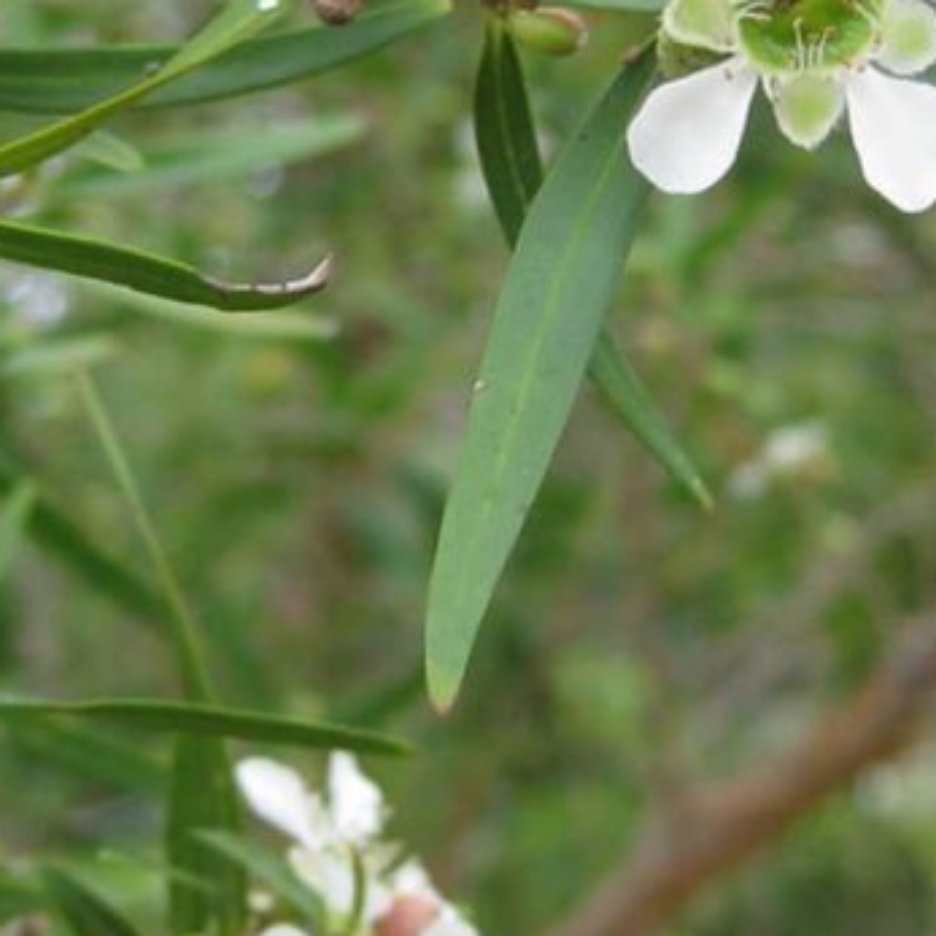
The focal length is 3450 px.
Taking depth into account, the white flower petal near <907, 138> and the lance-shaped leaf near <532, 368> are 1.8 centimetres apart.
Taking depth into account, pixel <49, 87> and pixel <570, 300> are 3.1 centimetres apart.
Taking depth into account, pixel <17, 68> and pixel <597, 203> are 3.1 centimetres apart.
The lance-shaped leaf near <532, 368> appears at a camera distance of 12.9 centimetres.
